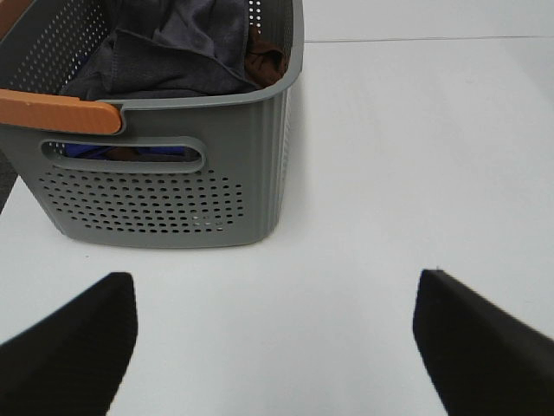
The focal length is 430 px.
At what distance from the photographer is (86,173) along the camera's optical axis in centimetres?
34.3

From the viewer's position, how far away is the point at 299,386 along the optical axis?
1.133ft

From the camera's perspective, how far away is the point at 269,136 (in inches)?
12.76

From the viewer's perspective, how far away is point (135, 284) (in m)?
0.405

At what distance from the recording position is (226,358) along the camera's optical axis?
1.181ft

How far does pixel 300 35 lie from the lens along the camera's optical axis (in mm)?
370

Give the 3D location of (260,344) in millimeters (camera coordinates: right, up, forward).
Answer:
(-12, -133, 368)

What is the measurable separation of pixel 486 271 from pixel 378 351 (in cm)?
14.1

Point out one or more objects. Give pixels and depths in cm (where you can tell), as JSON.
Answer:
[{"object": "orange handle", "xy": [56, 113], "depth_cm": 28.1}, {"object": "blue cloth", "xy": [86, 152]}, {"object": "brown cloth", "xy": [264, 61], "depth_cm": 57.3}, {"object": "dark charcoal-grey towel", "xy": [165, 51], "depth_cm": 44.4}, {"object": "grey perforated basket", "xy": [173, 186], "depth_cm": 34.9}]

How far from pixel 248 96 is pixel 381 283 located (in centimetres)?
22.9

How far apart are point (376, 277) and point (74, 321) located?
358 millimetres

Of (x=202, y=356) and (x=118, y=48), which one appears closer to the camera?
(x=202, y=356)

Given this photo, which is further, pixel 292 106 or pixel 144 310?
pixel 292 106

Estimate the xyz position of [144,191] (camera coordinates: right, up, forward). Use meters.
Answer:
(-0.109, -0.002, 0.355)

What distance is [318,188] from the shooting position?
1.608 ft

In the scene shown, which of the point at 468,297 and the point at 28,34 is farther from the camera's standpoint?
the point at 28,34

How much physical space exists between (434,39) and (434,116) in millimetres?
211

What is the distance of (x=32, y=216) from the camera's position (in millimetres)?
459
